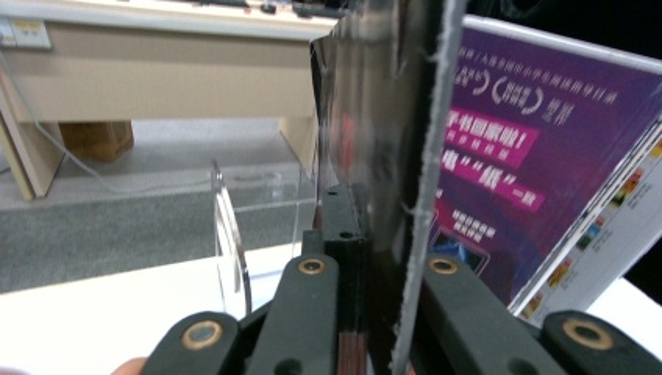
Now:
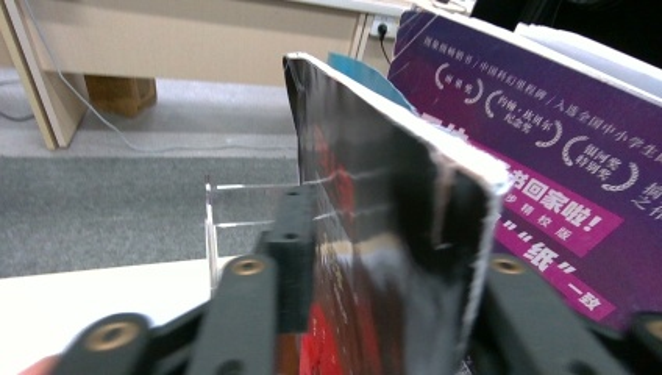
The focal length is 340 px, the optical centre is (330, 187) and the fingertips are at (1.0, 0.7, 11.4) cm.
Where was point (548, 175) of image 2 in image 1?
[486, 112]
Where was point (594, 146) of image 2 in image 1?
[511, 82]
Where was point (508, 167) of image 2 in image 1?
[457, 114]
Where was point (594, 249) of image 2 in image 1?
[525, 159]
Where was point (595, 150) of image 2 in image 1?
[513, 86]
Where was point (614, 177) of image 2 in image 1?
[528, 103]
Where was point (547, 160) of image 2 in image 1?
[483, 103]
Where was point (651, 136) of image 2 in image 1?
[545, 67]
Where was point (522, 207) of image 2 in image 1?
[471, 144]
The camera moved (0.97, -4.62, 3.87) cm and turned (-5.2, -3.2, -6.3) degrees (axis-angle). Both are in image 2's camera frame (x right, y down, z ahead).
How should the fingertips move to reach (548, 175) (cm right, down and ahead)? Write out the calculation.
Same point in image 1: (486, 112)
Lens distortion: small
Corrected for the turn = (486, 112) rotated by (5.2, 3.2, 6.3) degrees = (523, 96)
Disparity in y = 96 − 175 = -79 px
Pixels from centre = 96 − 187 = -91 px
Depth = (focal length × move down − pixels from centre × move ahead) ÷ disparity = (340 × (-4.62) − (-91) × 3.87) ÷ (-79) = (-1570.8 − (-352.17)) ÷ (-79) = -1218.63 ÷ (-79) = 15.4 cm
Right of the camera = (x − centre x) × depth ÷ focal length = (548 − 330) × 15.4 ÷ 340 = 9.9 cm
Down from the camera = (y − centre y) × depth ÷ focal length = (175 − 187) × 15.4 ÷ 340 = -0.5 cm
From the fingertips = (right, down, depth) − fingertips = (9.9, -0.5, 15.4) − (1.0, 0.7, 11.4) = (8.9, -1.2, 4.0) cm
Between the fingers? no
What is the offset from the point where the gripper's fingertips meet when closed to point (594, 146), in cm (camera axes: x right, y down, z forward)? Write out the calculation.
Same point in image 1: (511, 82)
Lens distortion: small
Corrected for the turn = (511, 82) rotated by (5.2, 3.2, 6.3) degrees = (555, 66)
Disparity in y = 66 − 146 = -80 px
Pixels from centre = 66 − 187 = -121 px
Depth = (focal length × move down − pixels from centre × move ahead) ÷ disparity = (340 × (-4.62) − (-121) × 3.87) ÷ (-80) = (-1570.8 − (-468.27)) ÷ (-80) = -1102.53 ÷ (-80) = 13.8 cm
Right of the camera = (x − centre x) × depth ÷ focal length = (594 − 330) × 13.8 ÷ 340 = 10.7 cm
Down from the camera = (y − centre y) × depth ÷ focal length = (146 − 187) × 13.8 ÷ 340 = -1.7 cm
From the fingertips = (right, down, depth) − fingertips = (10.7, -1.7, 13.8) − (1.0, 0.7, 11.4) = (9.7, -2.4, 2.4) cm
Between the fingers? no
